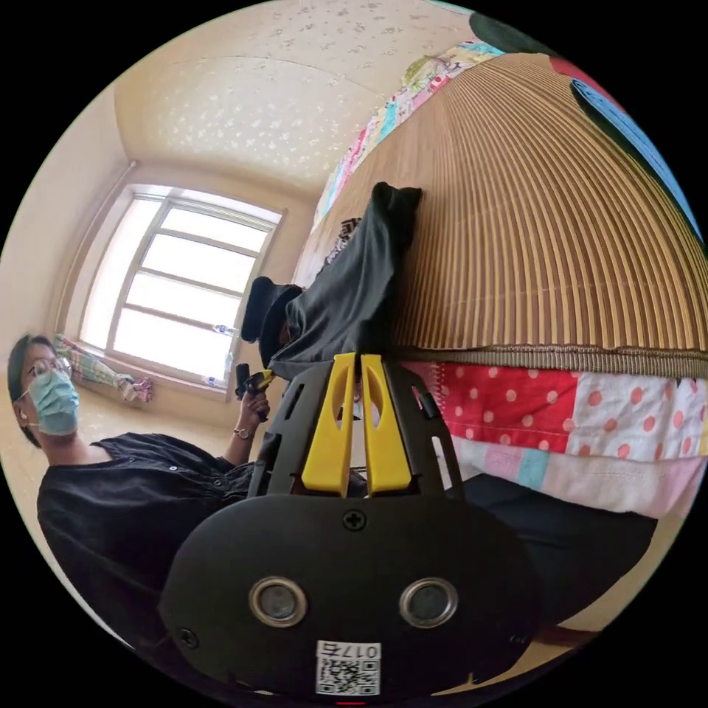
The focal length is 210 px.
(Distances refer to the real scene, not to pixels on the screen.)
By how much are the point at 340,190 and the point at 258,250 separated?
1.43 meters

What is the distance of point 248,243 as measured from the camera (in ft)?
6.15

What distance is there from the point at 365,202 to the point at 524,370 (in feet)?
1.99

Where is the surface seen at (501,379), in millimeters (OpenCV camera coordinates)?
(112, 13, 135)

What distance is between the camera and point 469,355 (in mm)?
159

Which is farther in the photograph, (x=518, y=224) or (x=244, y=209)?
(x=244, y=209)

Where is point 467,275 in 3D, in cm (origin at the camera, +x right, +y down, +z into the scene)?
(10.9, -8.5, 17.3)

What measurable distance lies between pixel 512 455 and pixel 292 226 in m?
2.33

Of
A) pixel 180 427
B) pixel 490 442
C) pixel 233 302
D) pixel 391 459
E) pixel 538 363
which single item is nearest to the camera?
pixel 391 459

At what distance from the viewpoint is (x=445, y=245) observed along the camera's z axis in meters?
0.21

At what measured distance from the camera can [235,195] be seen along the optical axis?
1.55 m

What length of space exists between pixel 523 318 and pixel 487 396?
0.07 metres

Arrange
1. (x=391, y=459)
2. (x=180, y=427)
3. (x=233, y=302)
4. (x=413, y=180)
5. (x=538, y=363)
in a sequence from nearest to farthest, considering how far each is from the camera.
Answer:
(x=391, y=459)
(x=538, y=363)
(x=413, y=180)
(x=180, y=427)
(x=233, y=302)

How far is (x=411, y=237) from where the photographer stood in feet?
0.86

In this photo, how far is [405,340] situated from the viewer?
23.6 centimetres

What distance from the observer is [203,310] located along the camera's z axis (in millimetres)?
1729

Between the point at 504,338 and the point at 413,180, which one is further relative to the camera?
the point at 413,180

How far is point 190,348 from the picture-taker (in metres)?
1.69

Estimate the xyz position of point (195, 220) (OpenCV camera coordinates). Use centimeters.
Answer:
(-179.8, -159.1, 156.6)

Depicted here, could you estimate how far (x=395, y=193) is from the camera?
249 mm

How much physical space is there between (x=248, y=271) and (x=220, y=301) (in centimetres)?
42.6

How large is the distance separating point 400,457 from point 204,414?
219.8 cm

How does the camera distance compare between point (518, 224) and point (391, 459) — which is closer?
point (391, 459)
